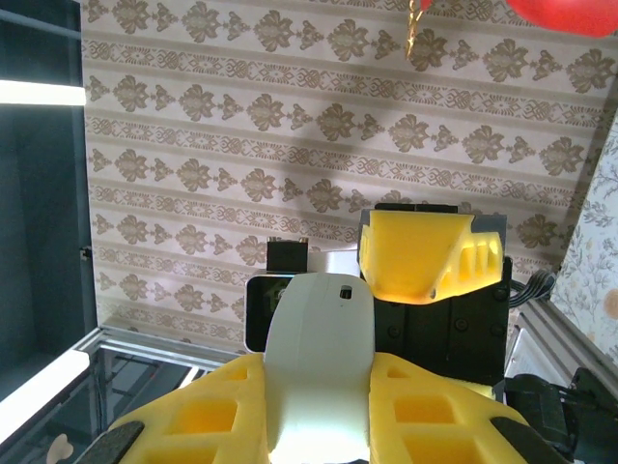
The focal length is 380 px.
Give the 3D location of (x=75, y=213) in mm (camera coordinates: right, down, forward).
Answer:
(-1978, -155, 3131)

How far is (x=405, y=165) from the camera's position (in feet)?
2.336

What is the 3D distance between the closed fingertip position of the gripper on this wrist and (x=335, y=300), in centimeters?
1.9

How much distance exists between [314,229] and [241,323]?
0.928 feet

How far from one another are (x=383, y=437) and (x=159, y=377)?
15.335 feet

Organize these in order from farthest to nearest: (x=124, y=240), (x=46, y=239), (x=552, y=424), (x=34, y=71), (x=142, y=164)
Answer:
(x=46, y=239)
(x=34, y=71)
(x=124, y=240)
(x=142, y=164)
(x=552, y=424)

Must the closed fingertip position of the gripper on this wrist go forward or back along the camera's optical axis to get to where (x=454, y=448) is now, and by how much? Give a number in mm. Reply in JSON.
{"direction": "back", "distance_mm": 35}

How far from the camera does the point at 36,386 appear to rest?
713mm

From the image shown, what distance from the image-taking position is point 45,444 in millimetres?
3455

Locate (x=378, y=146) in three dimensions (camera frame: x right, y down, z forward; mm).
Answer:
(124, -160, 709)

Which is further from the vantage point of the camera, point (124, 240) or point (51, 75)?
point (51, 75)

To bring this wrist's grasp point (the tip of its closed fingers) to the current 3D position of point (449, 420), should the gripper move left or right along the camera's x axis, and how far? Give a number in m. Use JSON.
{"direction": "right", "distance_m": 0.025}

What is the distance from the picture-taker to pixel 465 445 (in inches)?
2.30

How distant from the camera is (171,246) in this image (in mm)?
828

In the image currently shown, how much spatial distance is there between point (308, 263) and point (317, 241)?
1.879ft

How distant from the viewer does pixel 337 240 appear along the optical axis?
773 millimetres

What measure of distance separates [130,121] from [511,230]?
0.779m

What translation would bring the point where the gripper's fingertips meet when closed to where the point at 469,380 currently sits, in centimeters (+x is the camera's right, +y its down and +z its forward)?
(6.7, 2.9, 6.9)

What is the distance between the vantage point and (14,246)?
10.402 feet

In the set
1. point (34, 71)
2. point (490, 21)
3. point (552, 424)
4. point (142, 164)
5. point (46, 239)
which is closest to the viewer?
point (552, 424)

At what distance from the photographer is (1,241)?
120.29 inches

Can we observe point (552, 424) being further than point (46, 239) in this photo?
No

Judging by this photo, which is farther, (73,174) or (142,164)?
(73,174)

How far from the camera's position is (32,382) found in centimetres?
71.6

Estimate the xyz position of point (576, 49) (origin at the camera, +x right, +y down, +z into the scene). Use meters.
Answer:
(0.439, -0.301, 0.617)

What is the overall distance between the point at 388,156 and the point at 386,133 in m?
0.041

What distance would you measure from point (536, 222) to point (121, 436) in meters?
0.791
